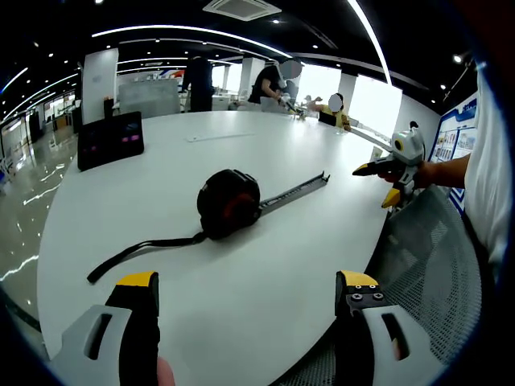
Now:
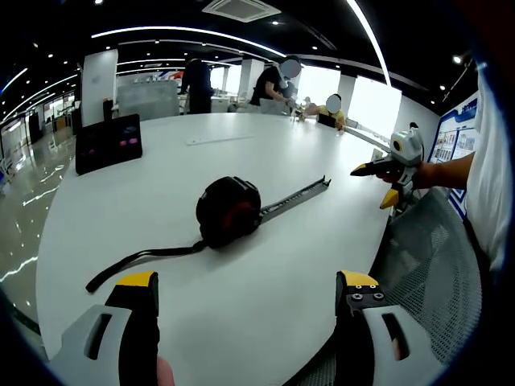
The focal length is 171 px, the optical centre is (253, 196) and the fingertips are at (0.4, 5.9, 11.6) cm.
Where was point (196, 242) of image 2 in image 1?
[197, 233]
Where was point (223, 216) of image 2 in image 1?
[223, 207]
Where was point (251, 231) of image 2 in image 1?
[251, 223]
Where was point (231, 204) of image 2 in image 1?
[231, 195]
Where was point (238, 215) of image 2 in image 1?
[238, 206]
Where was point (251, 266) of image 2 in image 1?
[250, 257]
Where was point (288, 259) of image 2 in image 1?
[287, 251]
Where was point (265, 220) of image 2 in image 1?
[265, 213]
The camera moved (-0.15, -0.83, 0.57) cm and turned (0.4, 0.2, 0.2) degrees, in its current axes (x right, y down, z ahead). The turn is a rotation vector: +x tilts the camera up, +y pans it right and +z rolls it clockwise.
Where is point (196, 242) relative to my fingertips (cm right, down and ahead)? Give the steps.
Match in image 1: (197, 233)
Lens distortion: small
Corrected for the turn = (197, 233) rotated by (-0.4, -0.2, -0.2) degrees = (196, 234)
Shift in y = 234 − 242 = -8 px, too small to triangulate
Estimated depth ≈ 22.8 cm
Right of the camera ≈ -8.0 cm
Down from the camera ≈ 6.6 cm
From the fingertips = (right, down, depth) − fingertips = (-8.0, 6.6, 22.8) − (0.4, 5.9, 11.6) = (-8.4, 0.7, 11.2) cm
Between the fingers? no
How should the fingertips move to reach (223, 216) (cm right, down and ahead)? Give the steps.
Match in image 1: (223, 207)
Lens distortion: small
Corrected for the turn = (223, 207) rotated by (-0.4, -0.2, -0.2) degrees = (222, 208)
Shift in y = 208 − 216 = -8 px, too small to triangulate
Estimated depth ≈ 18.8 cm
Right of the camera = (x − centre x) × depth / focal length = (223 − 253) × 18.8 / 171 = -3.3 cm
Down from the camera = (y − centre y) × depth / focal length = (216 − 196) × 18.8 / 171 = 2.2 cm
From the fingertips = (right, down, depth) − fingertips = (-3.3, 2.2, 18.8) − (0.4, 5.9, 11.6) = (-3.7, -3.7, 7.2) cm
Between the fingers? no
